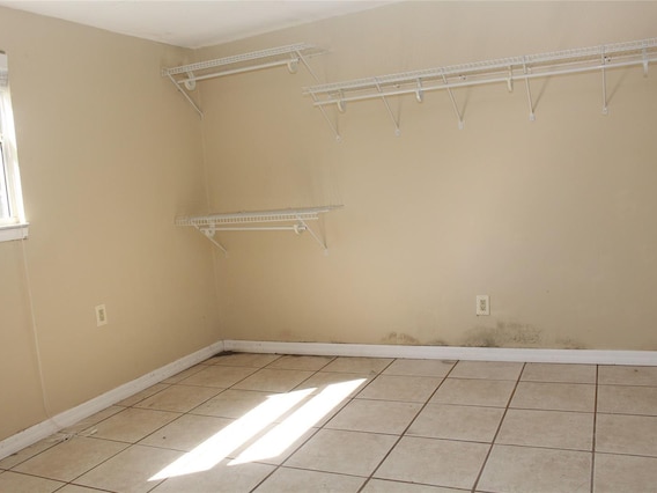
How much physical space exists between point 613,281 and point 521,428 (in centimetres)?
103

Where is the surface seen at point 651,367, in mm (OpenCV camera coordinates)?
(1610, 602, 2932)

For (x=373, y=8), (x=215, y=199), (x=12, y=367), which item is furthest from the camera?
(x=215, y=199)

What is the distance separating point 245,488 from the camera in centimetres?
215

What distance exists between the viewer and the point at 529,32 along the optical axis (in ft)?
9.71

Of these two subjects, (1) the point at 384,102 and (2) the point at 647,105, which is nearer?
(2) the point at 647,105

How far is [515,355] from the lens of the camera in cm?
321

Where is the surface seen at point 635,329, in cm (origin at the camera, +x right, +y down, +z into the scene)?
(155, 42, 297)

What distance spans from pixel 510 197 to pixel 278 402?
160cm

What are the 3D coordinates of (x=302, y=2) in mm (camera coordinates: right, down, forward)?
(-133, -1249, 3049)

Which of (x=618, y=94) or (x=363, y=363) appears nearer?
(x=618, y=94)

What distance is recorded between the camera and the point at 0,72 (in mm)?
2654

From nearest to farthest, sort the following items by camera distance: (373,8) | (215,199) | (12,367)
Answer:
(12,367) < (373,8) < (215,199)

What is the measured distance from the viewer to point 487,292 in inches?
128

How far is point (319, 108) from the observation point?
348cm

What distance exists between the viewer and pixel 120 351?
3235 millimetres

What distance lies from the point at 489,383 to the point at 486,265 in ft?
2.11

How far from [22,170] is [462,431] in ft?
7.43

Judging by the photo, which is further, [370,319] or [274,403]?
[370,319]

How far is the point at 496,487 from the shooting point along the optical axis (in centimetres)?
199

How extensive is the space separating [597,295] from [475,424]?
3.42 feet

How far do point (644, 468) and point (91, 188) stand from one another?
2759 mm

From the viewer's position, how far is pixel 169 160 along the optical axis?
3609 mm
